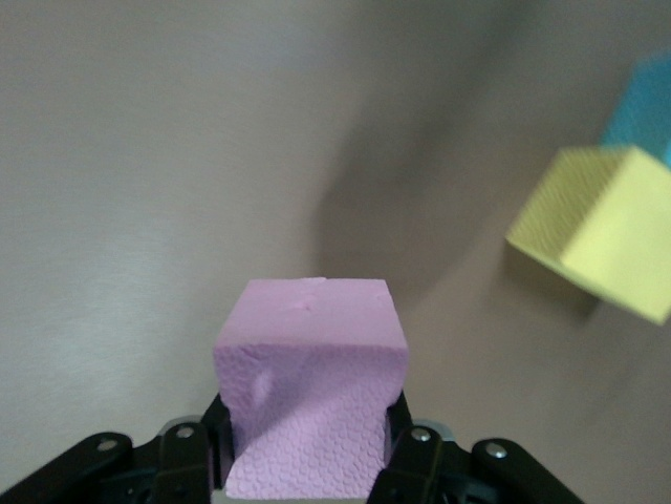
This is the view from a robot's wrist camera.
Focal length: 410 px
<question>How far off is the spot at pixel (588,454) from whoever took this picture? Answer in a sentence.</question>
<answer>The spot at pixel (588,454) has a depth from the camera of 283mm.</answer>
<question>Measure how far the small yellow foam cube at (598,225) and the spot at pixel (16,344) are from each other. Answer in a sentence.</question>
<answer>The vector from the small yellow foam cube at (598,225) to the spot at pixel (16,344) has a length of 312mm.</answer>
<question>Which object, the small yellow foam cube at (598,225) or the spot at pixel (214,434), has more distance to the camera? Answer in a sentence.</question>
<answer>Measured from the camera, the farther of the small yellow foam cube at (598,225) and the spot at pixel (214,434) is the small yellow foam cube at (598,225).</answer>
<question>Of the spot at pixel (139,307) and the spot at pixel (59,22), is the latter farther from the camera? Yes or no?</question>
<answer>No</answer>
